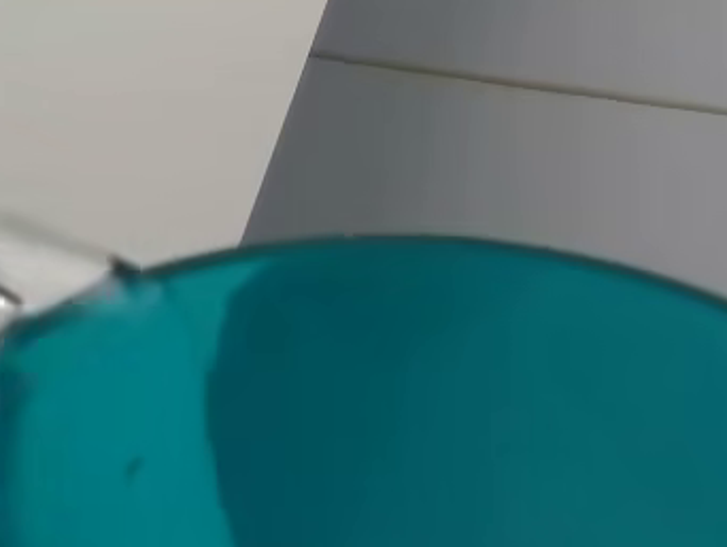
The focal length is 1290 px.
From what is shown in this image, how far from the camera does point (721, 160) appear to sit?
0.52 m

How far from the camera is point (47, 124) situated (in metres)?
0.30

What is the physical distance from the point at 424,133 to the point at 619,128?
0.266ft

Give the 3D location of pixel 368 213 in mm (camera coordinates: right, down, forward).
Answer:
(2, -25, 548)

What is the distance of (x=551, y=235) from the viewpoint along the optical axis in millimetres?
524

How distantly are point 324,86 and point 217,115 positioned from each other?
0.20 meters

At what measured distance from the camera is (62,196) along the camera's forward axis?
12.43 inches

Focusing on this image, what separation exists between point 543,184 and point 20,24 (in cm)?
28.4

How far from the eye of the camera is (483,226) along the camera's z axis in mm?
533

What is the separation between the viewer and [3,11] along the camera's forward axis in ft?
0.93

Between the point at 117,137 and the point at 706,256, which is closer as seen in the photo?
the point at 117,137

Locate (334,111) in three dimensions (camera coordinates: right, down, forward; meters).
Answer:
(-0.012, -0.070, 0.567)

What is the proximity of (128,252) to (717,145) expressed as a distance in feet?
0.88

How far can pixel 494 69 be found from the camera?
55.4cm

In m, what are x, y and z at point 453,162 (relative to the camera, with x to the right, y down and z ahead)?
(0.038, -0.046, 0.545)

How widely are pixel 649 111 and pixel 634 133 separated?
11 mm

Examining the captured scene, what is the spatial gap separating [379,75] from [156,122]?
0.760 ft

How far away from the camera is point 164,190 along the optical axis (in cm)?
36.0

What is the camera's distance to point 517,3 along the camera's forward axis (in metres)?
0.56
